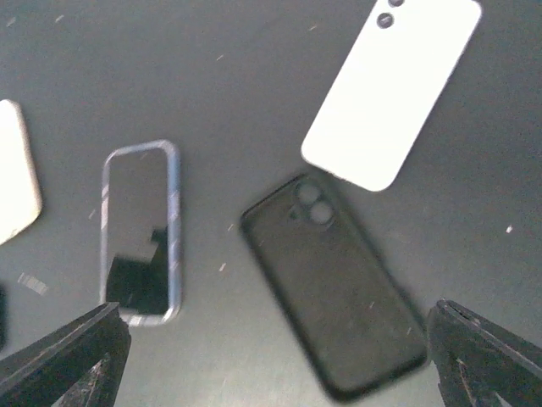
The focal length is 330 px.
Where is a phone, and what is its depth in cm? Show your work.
Location: (395, 71)
Edges: (346, 57), (434, 104)
Span in pixels = sqrt((434 - 346)**2 + (104 - 57)**2) = 100 px
Real span ~ 7.2 cm
Distance from the camera = focal length * real span / span in pixels = 330 * 7.2 / 100 = 23.8 cm
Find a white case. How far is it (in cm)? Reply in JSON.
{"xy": [19, 195], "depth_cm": 34.1}
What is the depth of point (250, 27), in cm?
28.9
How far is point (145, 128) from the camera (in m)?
0.310
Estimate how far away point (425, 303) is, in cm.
21.1
